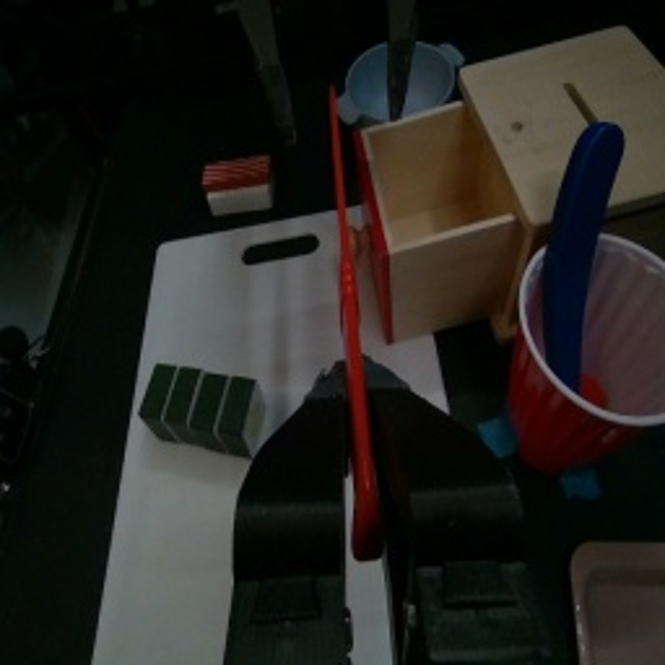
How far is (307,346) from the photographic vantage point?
0.374m

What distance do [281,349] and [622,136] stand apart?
0.900ft

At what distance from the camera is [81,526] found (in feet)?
1.053

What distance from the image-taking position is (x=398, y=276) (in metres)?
0.305

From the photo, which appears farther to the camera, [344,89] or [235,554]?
[344,89]

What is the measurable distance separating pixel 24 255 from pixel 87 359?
0.160 m

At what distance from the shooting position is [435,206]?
415 millimetres

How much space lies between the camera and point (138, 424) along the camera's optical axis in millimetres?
355

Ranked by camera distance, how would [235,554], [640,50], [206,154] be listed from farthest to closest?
1. [206,154]
2. [640,50]
3. [235,554]

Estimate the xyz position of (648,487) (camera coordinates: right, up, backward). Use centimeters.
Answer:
(22.6, -8.3, -29.0)

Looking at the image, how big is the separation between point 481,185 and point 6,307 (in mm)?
499

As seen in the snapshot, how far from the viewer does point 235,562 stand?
7.0 centimetres

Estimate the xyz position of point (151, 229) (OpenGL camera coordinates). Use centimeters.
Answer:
(-21.3, 9.0, -46.9)

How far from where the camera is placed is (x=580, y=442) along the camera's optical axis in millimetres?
241

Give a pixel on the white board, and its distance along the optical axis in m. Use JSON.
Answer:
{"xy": [209, 559], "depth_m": 0.299}

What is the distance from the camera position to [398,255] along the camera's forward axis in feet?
0.953

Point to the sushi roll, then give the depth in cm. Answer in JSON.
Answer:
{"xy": [203, 403], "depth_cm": 31.4}

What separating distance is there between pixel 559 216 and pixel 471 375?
0.136m

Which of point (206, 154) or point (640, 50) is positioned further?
point (206, 154)
